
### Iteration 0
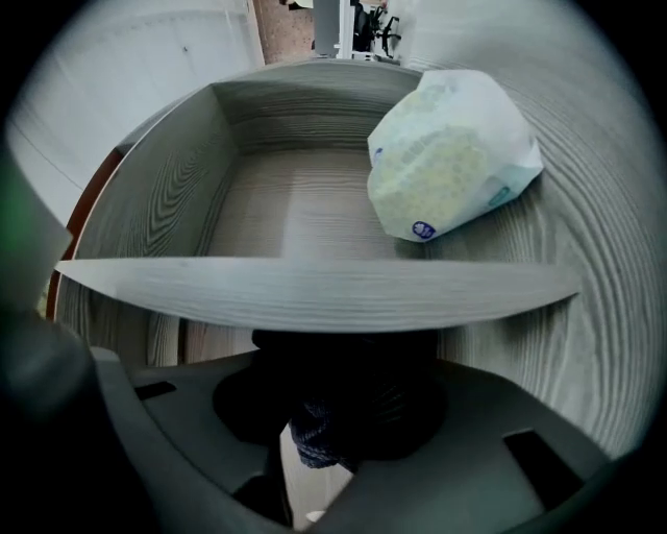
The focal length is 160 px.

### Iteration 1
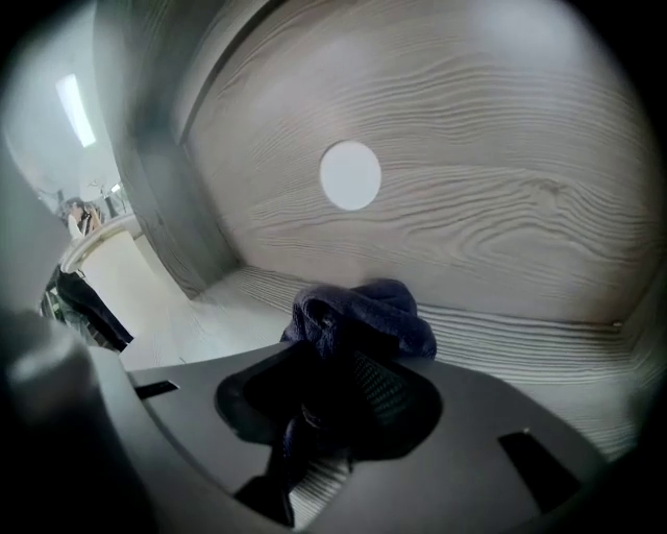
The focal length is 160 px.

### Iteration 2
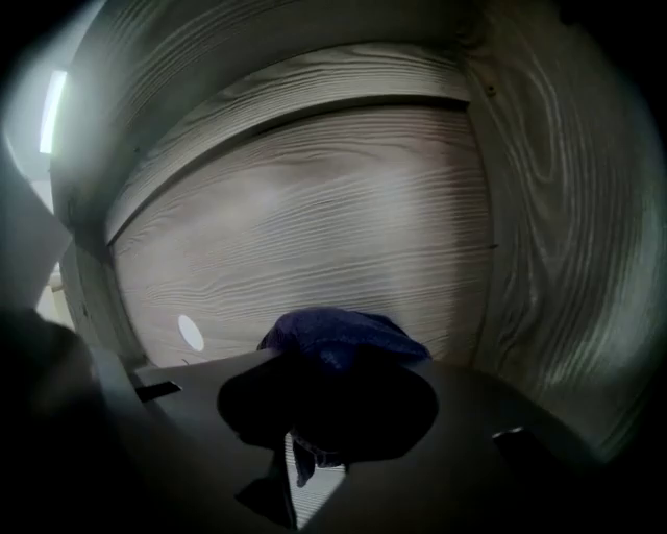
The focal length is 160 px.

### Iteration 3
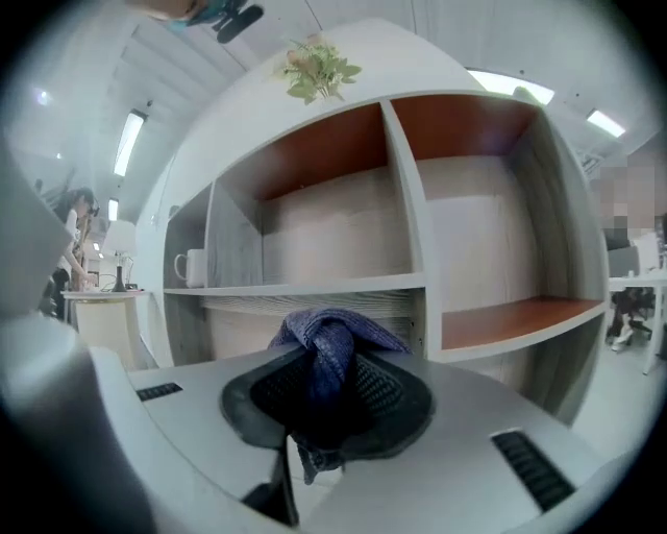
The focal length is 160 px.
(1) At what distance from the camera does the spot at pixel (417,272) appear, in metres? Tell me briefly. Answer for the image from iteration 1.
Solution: It's 0.122m away.
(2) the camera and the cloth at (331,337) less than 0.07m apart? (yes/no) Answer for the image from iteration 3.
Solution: No
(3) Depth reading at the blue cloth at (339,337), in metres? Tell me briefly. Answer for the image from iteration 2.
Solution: Approximately 0.085m.
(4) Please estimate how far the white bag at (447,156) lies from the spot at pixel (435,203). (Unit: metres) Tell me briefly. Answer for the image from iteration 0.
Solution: Somewhere around 0.038m.
